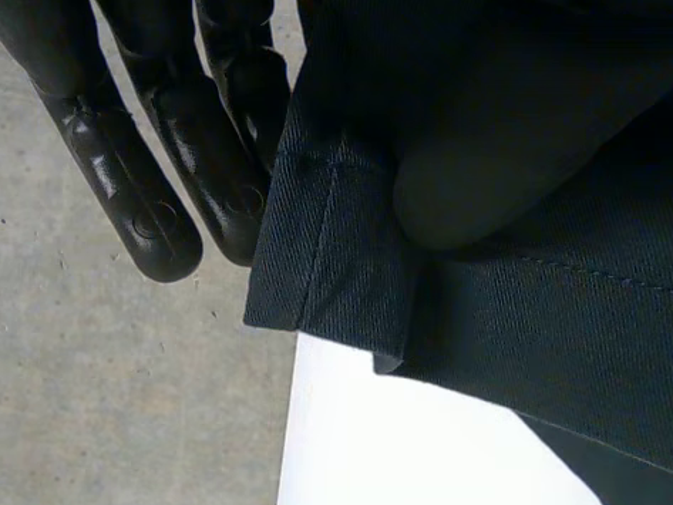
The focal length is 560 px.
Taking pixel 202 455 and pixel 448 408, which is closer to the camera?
pixel 448 408

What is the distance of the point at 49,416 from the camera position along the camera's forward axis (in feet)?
1.816

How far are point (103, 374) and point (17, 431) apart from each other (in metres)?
0.098

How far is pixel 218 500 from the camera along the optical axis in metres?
0.621

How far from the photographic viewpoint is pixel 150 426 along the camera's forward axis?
23.25 inches

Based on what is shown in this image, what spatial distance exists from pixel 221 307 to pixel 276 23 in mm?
323

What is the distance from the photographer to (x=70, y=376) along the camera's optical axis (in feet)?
1.836

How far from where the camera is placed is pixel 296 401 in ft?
2.032

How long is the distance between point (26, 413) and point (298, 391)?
28.1cm

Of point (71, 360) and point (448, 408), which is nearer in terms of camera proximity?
point (448, 408)

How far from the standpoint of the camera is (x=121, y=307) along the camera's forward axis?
1.889 feet

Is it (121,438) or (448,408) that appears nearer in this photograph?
(448,408)

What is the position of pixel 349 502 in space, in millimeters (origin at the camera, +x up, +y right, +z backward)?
(-212, 11, -466)

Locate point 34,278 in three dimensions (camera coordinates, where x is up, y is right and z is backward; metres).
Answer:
(-0.026, -0.302, -0.545)

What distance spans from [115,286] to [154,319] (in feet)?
0.173

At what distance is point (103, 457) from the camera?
57.4 centimetres

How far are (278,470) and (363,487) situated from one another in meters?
0.227

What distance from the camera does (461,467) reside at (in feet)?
1.093

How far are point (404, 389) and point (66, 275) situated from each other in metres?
0.366

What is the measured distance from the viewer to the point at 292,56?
0.632m

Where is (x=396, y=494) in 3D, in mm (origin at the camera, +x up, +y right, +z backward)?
(-175, 43, -398)
